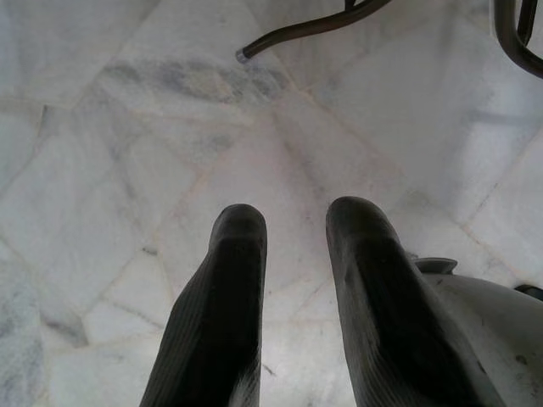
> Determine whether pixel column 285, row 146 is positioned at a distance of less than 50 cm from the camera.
no
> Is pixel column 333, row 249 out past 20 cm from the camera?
no
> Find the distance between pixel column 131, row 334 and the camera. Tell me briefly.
About 68.0 cm from the camera.
